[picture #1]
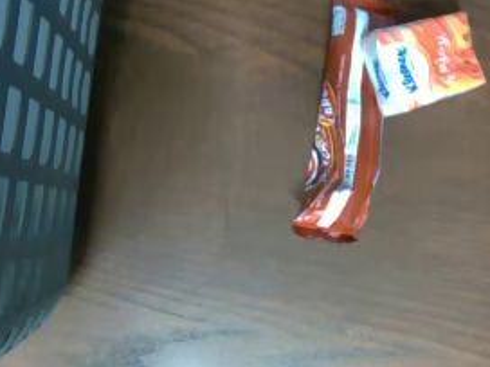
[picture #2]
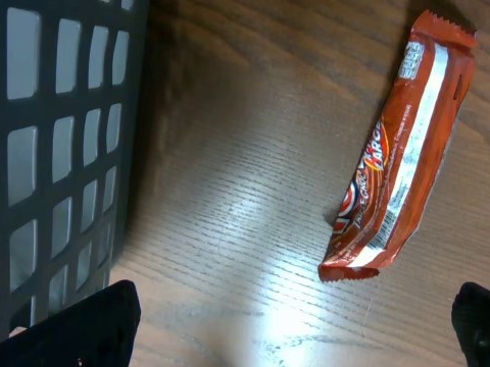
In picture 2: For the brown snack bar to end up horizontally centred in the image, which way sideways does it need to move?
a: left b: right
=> a
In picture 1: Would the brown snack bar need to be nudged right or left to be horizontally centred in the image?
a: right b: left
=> b
